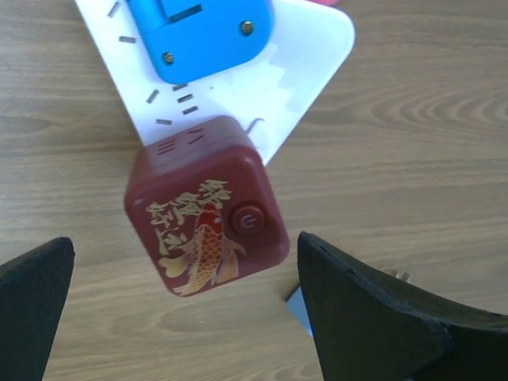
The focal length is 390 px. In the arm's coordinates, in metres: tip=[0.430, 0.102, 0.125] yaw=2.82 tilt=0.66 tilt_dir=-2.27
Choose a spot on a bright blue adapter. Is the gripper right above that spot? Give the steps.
Bright blue adapter: pixel (200, 9)
Where the gripper would land: (181, 241)
Error right in the image ≈ 0.015 m
Error up in the image ≈ 0.088 m
Image right, in the arm's axes = (cos(yaw), sin(yaw)) = (cos(2.82), sin(2.82)) = (-0.949, 0.316)
Image up, in the arm's axes = (-sin(yaw), cos(yaw)) = (-0.316, -0.949)
Move = error right × image right + error up × image up = 0.015 × (-0.949, 0.316) + 0.088 × (-0.316, -0.949) = (-0.042, -0.079) m
Goal = tip + move = (0.430, 0.102) + (-0.042, -0.079) = (0.388, 0.023) m
Distance to move = √((-0.042)² + (-0.079)²) = 0.089 m
Lined up (within 0.02 m)? 0.089 ≥ 0.02, so no
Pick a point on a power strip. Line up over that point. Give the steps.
Power strip: pixel (268, 92)
Where the gripper would land: (181, 241)
Error right in the image ≈ 0.053 m
Error up in the image ≈ 0.055 m
Image right, in the arm's axes = (cos(yaw), sin(yaw)) = (cos(2.82), sin(2.82)) = (-0.949, 0.316)
Image up, in the arm's axes = (-sin(yaw), cos(yaw)) = (-0.316, -0.949)
Move = error right × image right + error up × image up = 0.053 × (-0.949, 0.316) + 0.055 × (-0.316, -0.949) = (-0.068, -0.035) m
Goal = tip + move = (0.430, 0.102) + (-0.068, -0.035) = (0.362, 0.067) m
Distance to move = √((-0.068)² + (-0.035)²) = 0.076 m
Lined up to begin with (within 0.02 m)? 0.076 ≥ 0.02, so no
